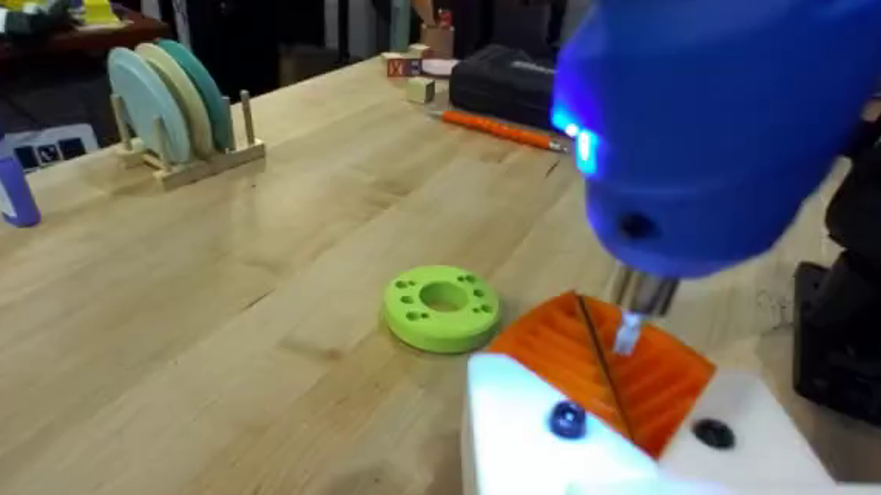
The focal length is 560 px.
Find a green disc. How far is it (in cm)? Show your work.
Location: (440, 301)
Endpoints: (383, 309), (499, 309)
Size in pixels = 499 - 383 = 116 px
Actual size ≈ 8.7 cm
Distance = focal length × actual size / size in pixels = 560 × 8.7 / 116 = 42.0 cm
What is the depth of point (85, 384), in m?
0.353
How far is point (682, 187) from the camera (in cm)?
8.0
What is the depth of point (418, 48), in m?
0.988
